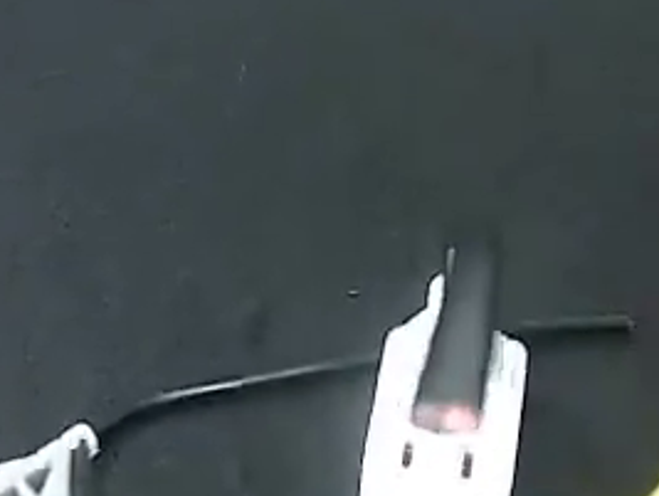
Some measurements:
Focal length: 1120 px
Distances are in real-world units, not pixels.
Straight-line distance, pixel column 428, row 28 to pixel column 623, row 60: 0.054 m.
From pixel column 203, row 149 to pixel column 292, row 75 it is 0.036 m.
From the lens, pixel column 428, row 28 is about 0.340 m away.
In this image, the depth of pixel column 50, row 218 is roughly 0.308 m.
